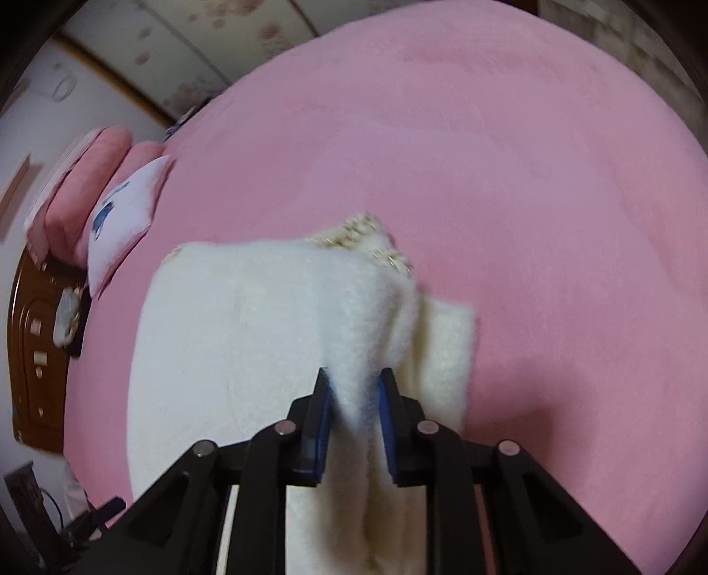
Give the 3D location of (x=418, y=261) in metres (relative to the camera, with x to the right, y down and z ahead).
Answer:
(0.038, -0.025, 0.161)

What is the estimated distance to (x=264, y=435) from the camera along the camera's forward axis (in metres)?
0.075

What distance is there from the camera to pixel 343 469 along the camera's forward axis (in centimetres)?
10.2

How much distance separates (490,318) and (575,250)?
0.226 feet

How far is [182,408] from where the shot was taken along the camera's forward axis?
0.535ft

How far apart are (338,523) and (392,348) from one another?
0.090 meters

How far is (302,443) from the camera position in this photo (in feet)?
0.251

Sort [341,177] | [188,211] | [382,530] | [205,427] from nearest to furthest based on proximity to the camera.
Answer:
[382,530] → [205,427] → [341,177] → [188,211]

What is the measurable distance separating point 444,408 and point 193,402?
0.546 ft

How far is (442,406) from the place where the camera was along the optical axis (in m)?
0.124

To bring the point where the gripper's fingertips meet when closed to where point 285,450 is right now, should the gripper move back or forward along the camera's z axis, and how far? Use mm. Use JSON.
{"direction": "back", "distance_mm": 56}

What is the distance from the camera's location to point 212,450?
67 mm

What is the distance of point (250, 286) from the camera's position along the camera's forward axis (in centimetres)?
17.3

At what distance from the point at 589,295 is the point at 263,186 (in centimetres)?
31.7

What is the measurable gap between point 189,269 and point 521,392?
0.264 metres

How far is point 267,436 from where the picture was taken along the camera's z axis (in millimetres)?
74

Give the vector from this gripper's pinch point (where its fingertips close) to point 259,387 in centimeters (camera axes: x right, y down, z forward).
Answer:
(-5.6, 1.1, 1.3)

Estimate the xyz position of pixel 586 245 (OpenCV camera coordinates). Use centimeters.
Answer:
(13.5, -3.4, 11.4)

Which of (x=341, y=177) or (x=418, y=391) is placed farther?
(x=341, y=177)

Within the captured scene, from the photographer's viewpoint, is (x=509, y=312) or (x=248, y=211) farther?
(x=248, y=211)

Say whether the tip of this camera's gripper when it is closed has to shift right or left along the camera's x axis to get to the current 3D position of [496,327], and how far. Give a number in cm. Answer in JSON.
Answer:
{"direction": "right", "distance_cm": 7.2}

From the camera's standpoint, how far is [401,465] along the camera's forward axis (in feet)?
0.227

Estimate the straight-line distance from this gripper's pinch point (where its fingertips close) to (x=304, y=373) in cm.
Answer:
2.7

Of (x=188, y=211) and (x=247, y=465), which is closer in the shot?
(x=247, y=465)

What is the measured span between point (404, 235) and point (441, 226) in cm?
2.5

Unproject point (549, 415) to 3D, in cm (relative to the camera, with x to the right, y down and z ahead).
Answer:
(9.5, 5.5, 10.1)

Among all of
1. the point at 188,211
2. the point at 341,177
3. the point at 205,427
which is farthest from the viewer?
the point at 188,211
